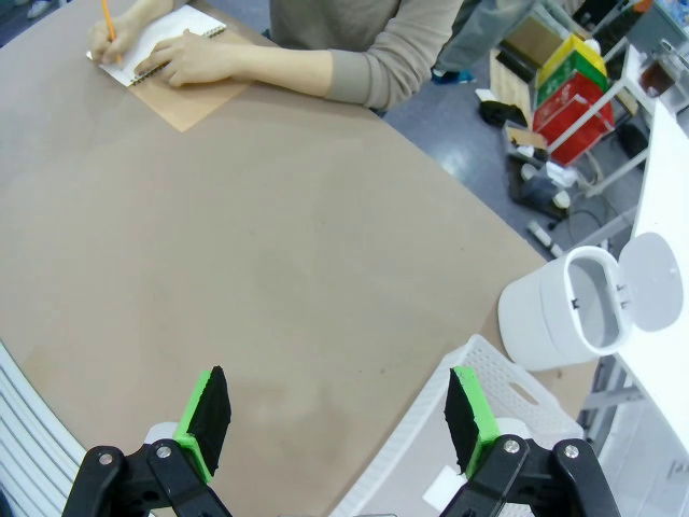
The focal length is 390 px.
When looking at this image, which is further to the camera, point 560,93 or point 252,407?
point 560,93

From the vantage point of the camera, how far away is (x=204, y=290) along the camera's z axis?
16.56 inches

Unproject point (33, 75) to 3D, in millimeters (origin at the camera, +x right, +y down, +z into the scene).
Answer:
(-522, -322, 448)

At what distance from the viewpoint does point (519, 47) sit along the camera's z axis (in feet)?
7.486

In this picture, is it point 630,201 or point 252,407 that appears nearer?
point 252,407

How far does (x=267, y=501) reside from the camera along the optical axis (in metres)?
0.360

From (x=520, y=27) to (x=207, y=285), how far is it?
2782 millimetres

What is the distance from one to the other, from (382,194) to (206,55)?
1.050 ft

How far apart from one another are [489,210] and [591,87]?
1.893 meters

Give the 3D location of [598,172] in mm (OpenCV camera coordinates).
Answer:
(1565, -583, 2016)

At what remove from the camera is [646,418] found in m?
1.232

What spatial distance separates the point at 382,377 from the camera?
17.27 inches

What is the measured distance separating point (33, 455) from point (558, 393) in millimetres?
685

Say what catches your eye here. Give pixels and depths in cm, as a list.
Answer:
- white lidded bin (560,312): 38.6 cm

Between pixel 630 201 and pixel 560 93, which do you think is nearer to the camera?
pixel 560 93

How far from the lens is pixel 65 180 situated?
41.4cm

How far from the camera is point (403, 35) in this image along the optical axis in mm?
520

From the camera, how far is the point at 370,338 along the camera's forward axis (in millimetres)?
451
